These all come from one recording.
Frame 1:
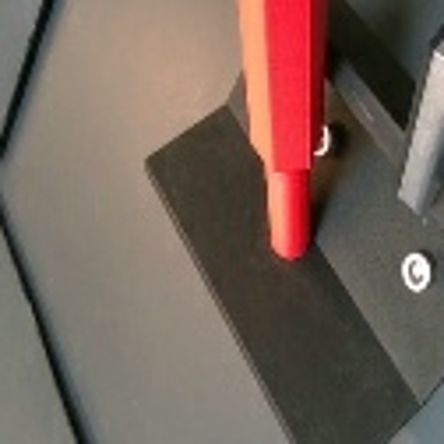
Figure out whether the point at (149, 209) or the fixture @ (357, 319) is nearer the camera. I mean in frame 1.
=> the fixture @ (357, 319)
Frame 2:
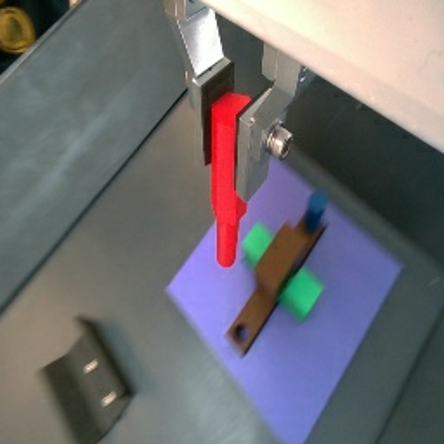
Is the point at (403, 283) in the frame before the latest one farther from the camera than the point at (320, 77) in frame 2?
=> nope
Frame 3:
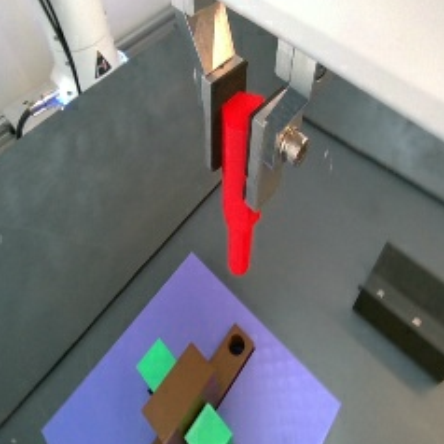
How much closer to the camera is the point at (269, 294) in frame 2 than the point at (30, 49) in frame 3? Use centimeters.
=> 46.9cm
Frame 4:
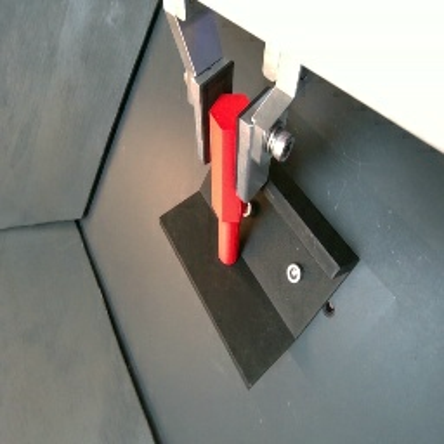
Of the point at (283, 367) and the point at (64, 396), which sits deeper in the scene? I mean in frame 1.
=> the point at (64, 396)
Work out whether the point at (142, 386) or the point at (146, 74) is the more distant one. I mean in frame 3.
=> the point at (146, 74)
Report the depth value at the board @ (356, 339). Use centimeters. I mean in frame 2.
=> 34.1cm
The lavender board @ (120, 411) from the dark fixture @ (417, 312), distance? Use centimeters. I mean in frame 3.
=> 39.7cm
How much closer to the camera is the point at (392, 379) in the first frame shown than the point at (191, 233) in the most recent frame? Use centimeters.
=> 3.2cm
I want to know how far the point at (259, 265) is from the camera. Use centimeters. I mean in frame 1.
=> 20.6cm
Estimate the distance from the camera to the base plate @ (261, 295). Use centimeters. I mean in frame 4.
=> 19.7cm
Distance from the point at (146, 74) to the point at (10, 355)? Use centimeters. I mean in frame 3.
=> 35.7cm
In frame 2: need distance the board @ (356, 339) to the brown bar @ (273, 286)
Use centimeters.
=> 13.7cm
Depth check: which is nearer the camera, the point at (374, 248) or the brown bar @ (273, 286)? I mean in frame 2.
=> the brown bar @ (273, 286)
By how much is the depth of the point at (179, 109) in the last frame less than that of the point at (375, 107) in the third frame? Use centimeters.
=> 28.0cm
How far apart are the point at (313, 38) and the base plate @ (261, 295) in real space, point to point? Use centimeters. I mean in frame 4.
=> 15.2cm
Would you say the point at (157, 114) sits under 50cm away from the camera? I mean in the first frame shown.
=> yep
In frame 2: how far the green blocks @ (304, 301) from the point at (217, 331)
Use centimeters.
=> 12.4cm
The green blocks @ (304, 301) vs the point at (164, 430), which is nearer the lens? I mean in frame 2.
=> the green blocks @ (304, 301)
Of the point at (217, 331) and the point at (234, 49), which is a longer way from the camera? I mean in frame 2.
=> the point at (234, 49)
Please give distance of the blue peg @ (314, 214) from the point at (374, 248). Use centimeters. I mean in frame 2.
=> 10.6cm
